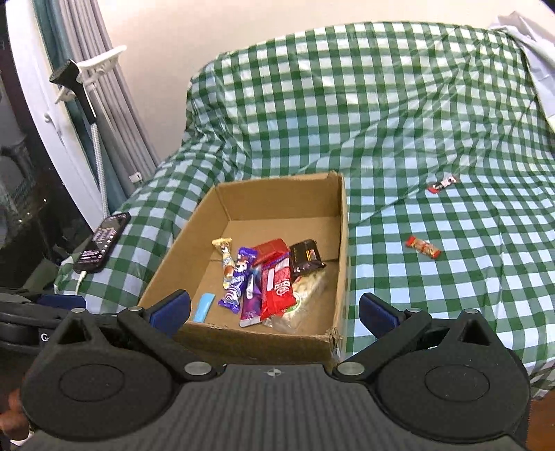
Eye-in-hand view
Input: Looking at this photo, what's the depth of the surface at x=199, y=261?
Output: about 479 mm
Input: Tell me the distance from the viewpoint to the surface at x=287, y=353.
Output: about 269 mm
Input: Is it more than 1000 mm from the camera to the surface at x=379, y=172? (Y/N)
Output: N
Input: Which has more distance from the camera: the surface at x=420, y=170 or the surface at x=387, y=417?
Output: the surface at x=420, y=170
